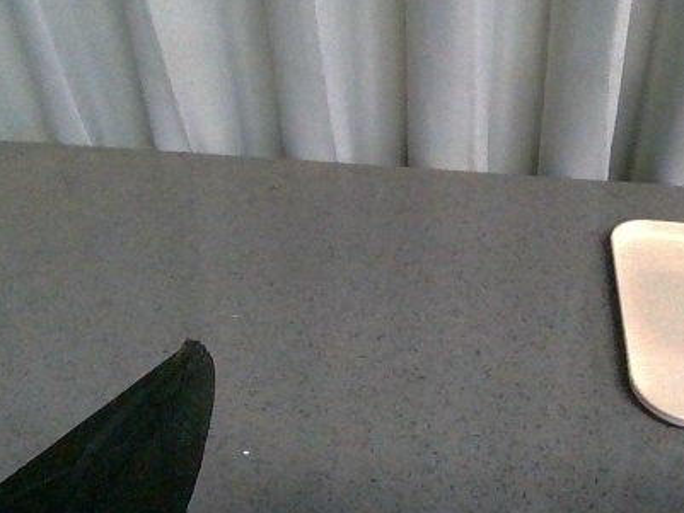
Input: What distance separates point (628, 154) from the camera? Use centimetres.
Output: 66 centimetres
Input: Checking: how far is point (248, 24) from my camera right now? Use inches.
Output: 26 inches
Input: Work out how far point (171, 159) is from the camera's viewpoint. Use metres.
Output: 0.74 metres
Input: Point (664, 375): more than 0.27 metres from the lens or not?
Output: yes
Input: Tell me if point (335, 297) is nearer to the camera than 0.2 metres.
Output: no
